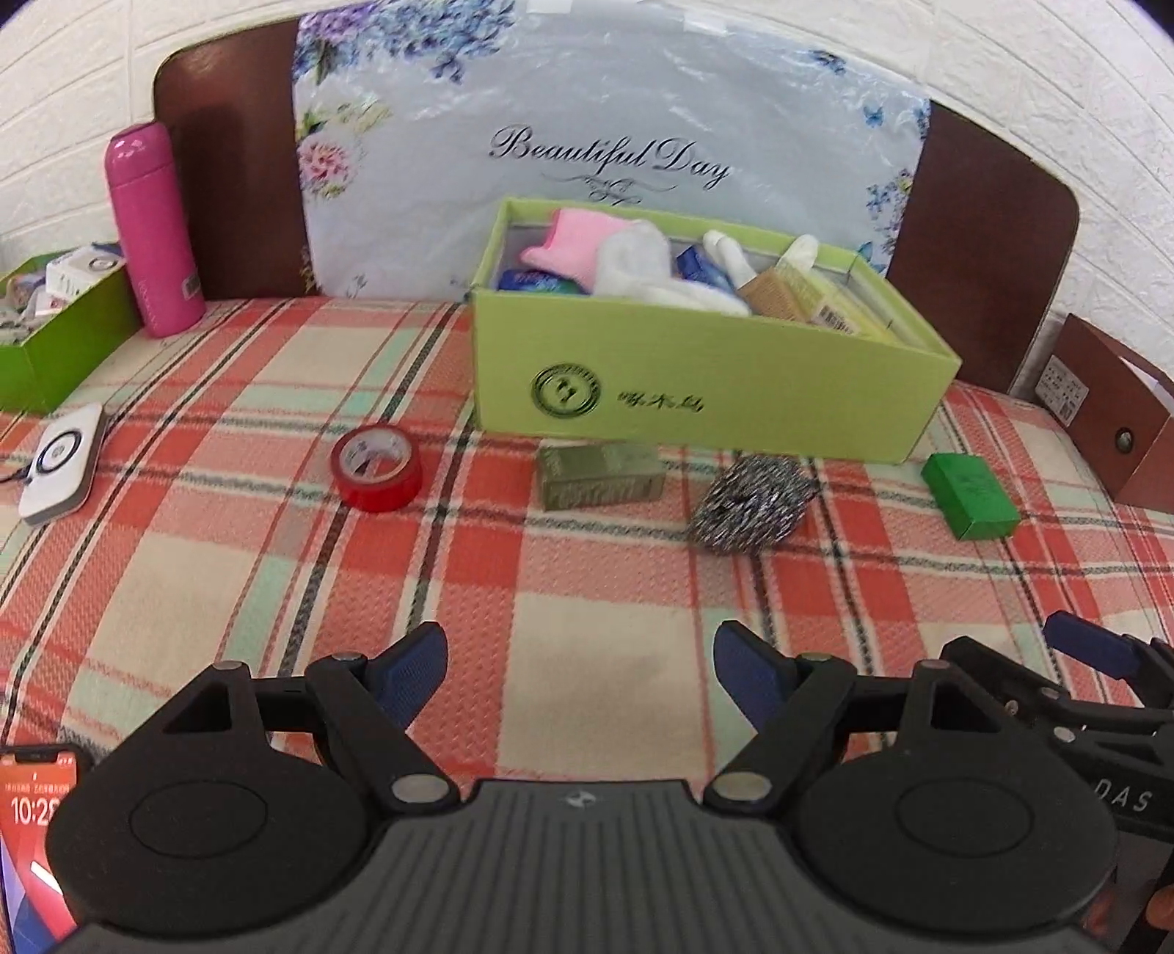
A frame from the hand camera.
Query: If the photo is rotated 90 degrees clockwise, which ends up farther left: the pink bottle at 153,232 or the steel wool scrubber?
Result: the steel wool scrubber
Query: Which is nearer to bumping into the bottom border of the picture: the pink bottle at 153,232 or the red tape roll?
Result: the red tape roll
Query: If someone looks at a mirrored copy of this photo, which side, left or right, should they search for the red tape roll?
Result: right
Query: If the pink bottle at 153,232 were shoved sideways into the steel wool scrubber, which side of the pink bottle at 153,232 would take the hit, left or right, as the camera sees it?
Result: right
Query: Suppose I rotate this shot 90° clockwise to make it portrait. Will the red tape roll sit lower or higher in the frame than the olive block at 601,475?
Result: higher
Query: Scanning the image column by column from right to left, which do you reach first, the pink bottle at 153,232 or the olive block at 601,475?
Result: the olive block
